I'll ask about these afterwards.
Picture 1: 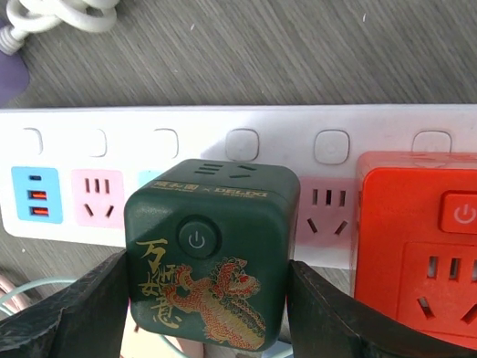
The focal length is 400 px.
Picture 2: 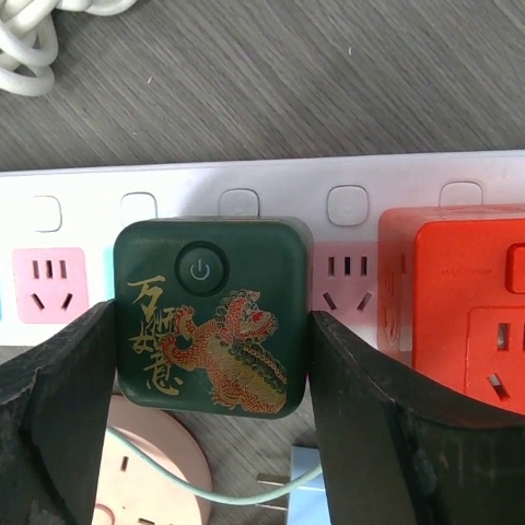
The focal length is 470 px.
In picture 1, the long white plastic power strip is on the right.
